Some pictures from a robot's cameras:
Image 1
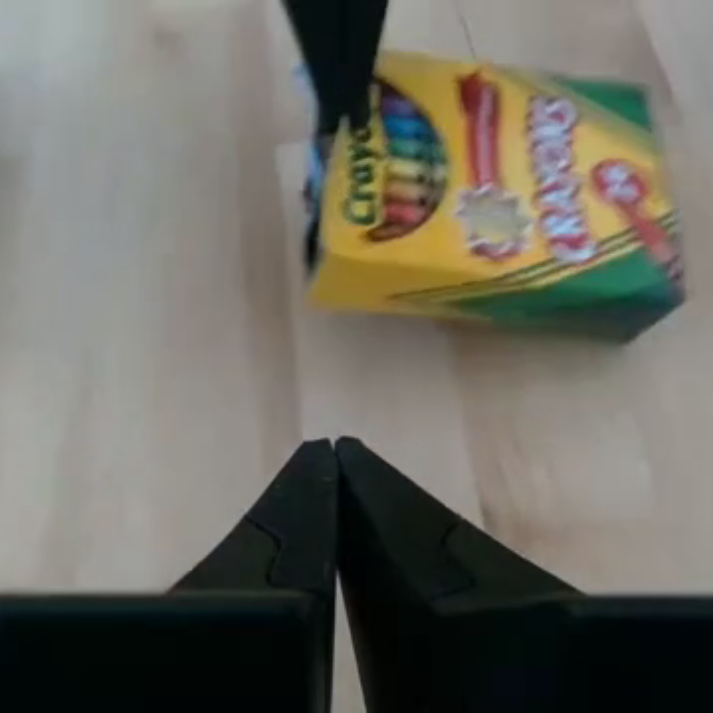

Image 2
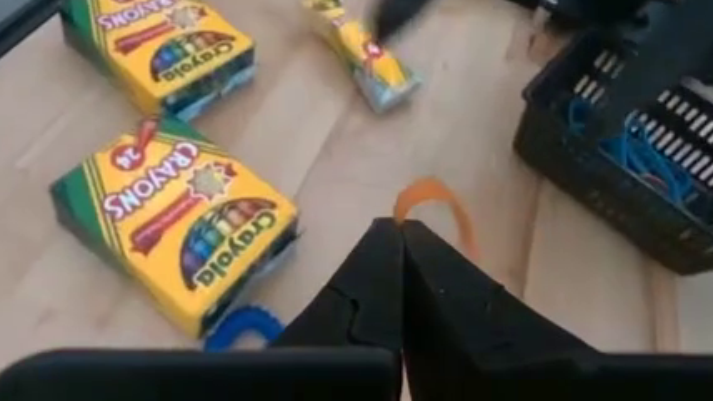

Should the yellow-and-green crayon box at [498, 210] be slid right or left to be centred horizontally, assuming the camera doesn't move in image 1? left
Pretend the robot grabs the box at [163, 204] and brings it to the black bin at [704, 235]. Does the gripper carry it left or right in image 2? right
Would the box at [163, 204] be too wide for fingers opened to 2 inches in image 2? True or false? true
